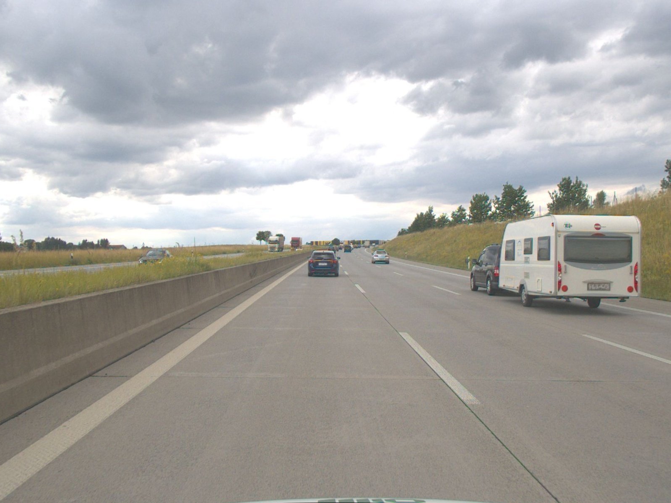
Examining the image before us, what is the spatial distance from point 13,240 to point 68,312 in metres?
1.20

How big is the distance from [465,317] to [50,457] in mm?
12051

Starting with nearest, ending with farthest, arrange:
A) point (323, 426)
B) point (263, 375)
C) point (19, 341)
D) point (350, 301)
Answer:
point (323, 426) < point (19, 341) < point (263, 375) < point (350, 301)

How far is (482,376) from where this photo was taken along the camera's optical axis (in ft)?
27.2

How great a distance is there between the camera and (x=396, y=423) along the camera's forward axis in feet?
19.9

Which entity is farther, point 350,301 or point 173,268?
point 350,301

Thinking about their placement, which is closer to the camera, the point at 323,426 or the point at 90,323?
the point at 323,426

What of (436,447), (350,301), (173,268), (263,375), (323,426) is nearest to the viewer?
(436,447)

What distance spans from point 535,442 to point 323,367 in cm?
382

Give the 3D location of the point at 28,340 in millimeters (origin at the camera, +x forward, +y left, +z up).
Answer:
(6708, 3040, -841)

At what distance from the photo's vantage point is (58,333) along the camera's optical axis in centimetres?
747

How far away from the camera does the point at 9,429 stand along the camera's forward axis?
5710 mm

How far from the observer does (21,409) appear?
246 inches

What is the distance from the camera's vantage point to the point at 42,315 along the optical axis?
280 inches

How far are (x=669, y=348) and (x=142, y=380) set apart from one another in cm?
835

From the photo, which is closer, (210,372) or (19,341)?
(19,341)

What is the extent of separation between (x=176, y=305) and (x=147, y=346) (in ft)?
9.37

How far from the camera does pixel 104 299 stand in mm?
9124

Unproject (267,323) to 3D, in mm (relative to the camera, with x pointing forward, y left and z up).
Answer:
(14255, 1427, -1444)

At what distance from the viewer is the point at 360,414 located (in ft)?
21.1

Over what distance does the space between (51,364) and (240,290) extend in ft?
53.0

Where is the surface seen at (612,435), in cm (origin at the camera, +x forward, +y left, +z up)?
(571, -233, -148)

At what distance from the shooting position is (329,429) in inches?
231
